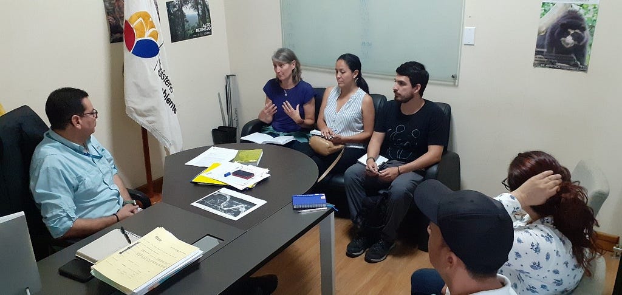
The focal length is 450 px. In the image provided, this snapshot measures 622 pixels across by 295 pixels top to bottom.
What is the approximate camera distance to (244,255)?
1.61 meters

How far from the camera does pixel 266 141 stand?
329 cm

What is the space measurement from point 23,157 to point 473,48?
261 centimetres

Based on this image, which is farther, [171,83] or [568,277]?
[171,83]

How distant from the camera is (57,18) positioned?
2879 millimetres

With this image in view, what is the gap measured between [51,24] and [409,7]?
2.35m

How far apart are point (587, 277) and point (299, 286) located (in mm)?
1454

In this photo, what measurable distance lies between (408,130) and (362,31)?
3.01ft

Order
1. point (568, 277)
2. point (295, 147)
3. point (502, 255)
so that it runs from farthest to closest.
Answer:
point (295, 147)
point (568, 277)
point (502, 255)

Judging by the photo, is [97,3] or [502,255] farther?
[97,3]

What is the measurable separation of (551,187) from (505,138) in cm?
159

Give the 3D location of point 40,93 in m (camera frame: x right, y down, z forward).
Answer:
(-1.72, -0.35, 2.86)

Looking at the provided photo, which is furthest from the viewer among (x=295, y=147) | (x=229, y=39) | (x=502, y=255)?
(x=229, y=39)

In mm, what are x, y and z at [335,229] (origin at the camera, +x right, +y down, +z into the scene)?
(172, 571, 3148)

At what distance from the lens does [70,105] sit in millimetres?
2012

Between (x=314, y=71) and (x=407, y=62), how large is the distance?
1.06 meters

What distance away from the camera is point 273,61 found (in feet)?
11.2

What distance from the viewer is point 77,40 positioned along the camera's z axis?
9.86 ft

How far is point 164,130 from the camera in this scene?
3293 mm

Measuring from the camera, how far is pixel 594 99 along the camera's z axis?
8.65 feet

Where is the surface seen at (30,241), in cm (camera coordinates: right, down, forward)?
(-76, 25, 122)

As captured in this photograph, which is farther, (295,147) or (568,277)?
(295,147)

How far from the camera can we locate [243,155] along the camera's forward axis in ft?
8.41
